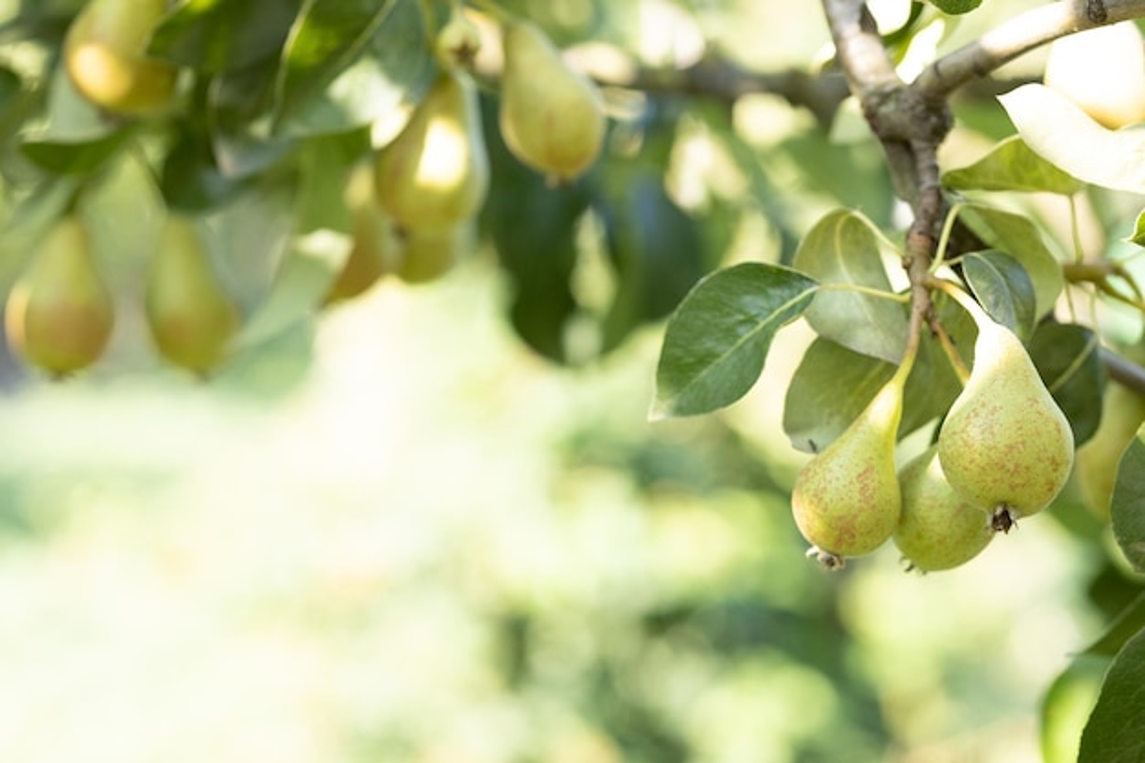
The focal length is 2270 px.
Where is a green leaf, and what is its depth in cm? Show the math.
Pixel: (725, 335)
Opposite edges: (653, 418), (785, 268)
Apparent size = √((785 - 653)² + (418 - 268)²) = 200 px
Actual size ≈ 8.4 cm
Distance from the camera = focal length · actual size / apparent size = 2270 · 8.4 / 200 = 95.3 cm
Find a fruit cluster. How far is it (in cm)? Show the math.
Pixel: (946, 476)
Opposite edges: (811, 542), (1052, 399)
Apparent size = √((1052 - 811)² + (542 - 399)²) = 280 px
Actual size ≈ 11.0 cm
Distance from the camera = focal length · actual size / apparent size = 2270 · 11.0 / 280 = 89.2 cm
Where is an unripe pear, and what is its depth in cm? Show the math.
Pixel: (1005, 430)
Opposite edges: (966, 297), (1016, 518)
Apparent size = √((1016 - 966)² + (518 - 297)²) = 227 px
Actual size ≈ 8.6 cm
Distance from the camera = focal length · actual size / apparent size = 2270 · 8.6 / 227 = 86.0 cm
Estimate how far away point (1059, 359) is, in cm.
108.2
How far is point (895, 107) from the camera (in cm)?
98.1
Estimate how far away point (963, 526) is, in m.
0.91
